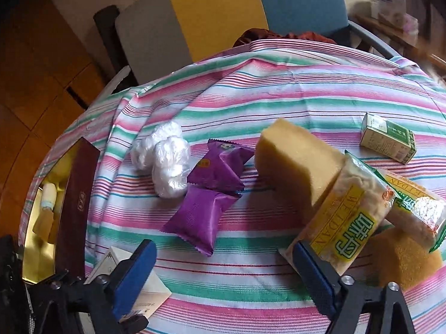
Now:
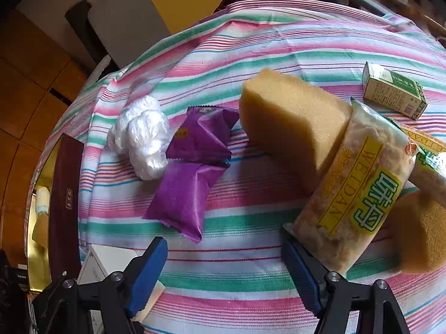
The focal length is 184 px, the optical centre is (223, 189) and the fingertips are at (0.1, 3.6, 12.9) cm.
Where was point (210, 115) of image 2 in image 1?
[230, 151]
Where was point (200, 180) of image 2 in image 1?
[216, 205]
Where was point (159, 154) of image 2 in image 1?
[181, 177]
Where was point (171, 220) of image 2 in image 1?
[187, 235]
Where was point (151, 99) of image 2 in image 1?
[176, 125]
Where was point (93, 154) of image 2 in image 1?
[111, 164]
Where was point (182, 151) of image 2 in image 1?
[202, 178]
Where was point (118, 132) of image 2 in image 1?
[143, 150]
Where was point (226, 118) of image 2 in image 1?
[242, 154]
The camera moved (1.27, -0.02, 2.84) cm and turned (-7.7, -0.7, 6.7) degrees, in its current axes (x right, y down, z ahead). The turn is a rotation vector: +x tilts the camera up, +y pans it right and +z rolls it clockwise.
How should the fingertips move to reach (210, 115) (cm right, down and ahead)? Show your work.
Same point in image 1: (230, 151)
Lens distortion: small
With the camera's turn undone = (230, 151) rotated by (7.7, 0.7, -6.7) degrees = (226, 124)
Shift in x = 226 - 210 = 16 px
Pixels from centre = 226 - 223 = 3 px
Depth = (focal length · move right - pixels from centre · move ahead) / shift = (184 · 1.27 - 3 · 2.84) / 16 = (233.68 - 8.52) / 16 = 225.16 / 16 = 14.1 cm
Right of the camera ≈ -1.1 cm
Down from the camera ≈ -6.0 cm
From the fingertips = (right, down, depth) - fingertips = (-1.1, -6.0, 14.1) - (0.1, 3.6, 12.9) = (-1.2, -9.6, 1.2) cm
If I closed now, would that point be between the fingertips? no
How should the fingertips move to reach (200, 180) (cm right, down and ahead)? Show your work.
Same point in image 1: (216, 205)
Lens distortion: small
With the camera's turn undone = (216, 205) rotated by (7.7, 0.7, -6.7) degrees = (219, 181)
Shift in x = 219 - 200 = 19 px
Pixels from centre = 219 - 223 = -4 px
Depth = (focal length · move right - pixels from centre · move ahead) / shift = (184 · 1.27 - (-4) · 2.84) / 19 = (233.68 - (-11.36)) / 19 = 245.04 / 19 = 12.9 cm
Right of the camera = (x - centre x) · depth / focal length = (200 - 223) · 12.9 / 184 = -1.6 cm
Down from the camera = (y - centre y) · depth / focal length = (180 - 189) · 12.9 / 184 = -0.6 cm
From the fingertips = (right, down, depth) - fingertips = (-1.6, -0.6, 12.9) - (0.1, 3.6, 12.9) = (-1.7, -4.2, 0.0) cm
If I closed now, would that point be between the fingertips? no
